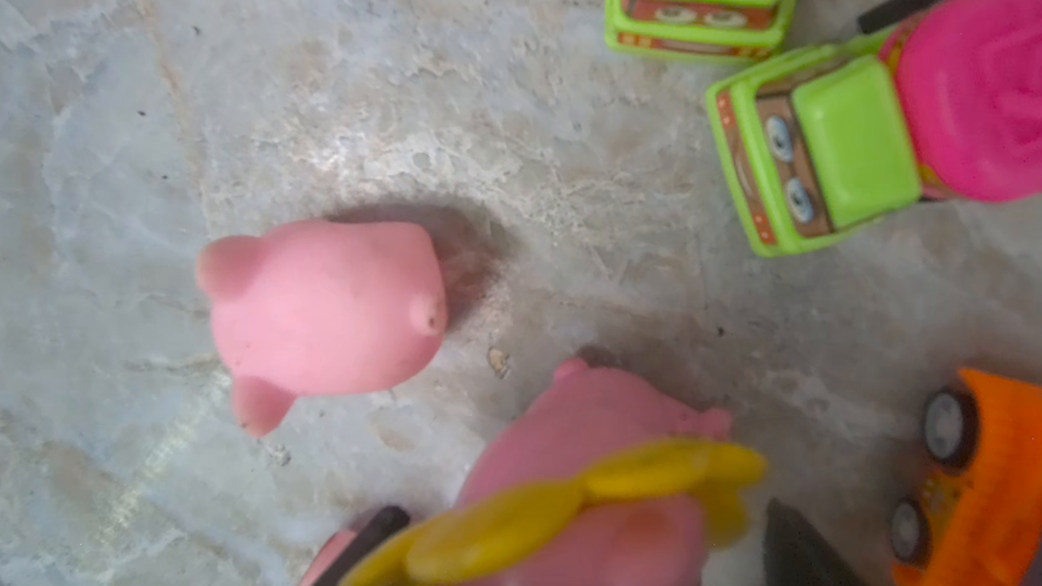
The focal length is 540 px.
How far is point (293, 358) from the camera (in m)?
0.093
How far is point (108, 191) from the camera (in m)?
0.121
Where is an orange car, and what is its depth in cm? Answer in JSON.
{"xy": [1029, 541], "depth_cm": 8.3}
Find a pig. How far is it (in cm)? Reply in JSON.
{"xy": [327, 298], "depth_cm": 9.1}
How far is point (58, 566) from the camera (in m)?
0.146
